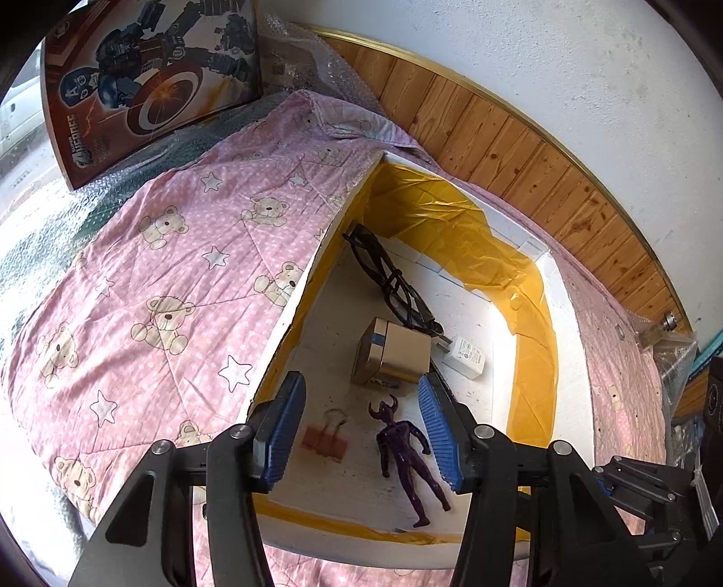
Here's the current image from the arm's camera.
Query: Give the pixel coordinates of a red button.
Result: can't see any red button
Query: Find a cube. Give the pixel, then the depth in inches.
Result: 392,357, 8.2 in
